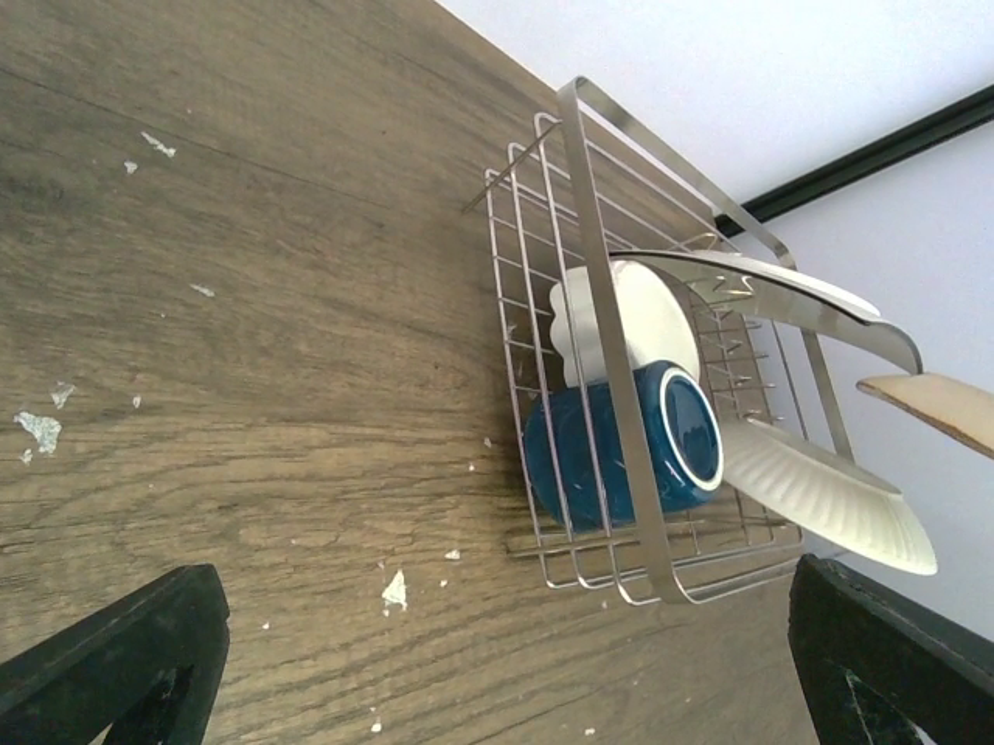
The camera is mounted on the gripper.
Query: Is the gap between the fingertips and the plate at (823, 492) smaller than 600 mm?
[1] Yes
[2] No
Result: 1
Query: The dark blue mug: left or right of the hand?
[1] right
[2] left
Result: 1
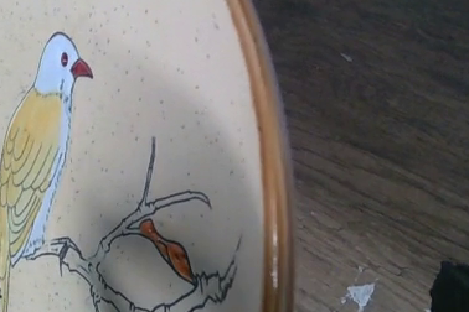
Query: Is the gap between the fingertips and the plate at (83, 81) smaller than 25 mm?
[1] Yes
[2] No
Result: 2
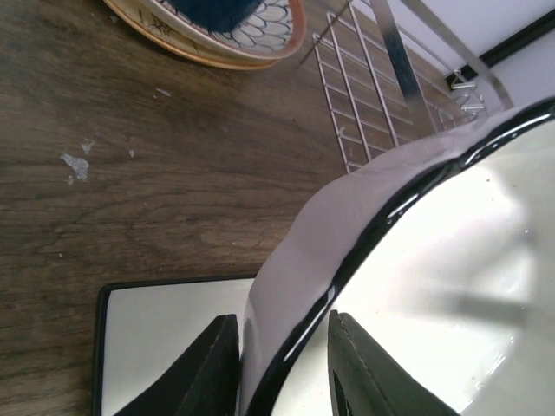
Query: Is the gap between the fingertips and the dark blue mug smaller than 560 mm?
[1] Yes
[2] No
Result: 1
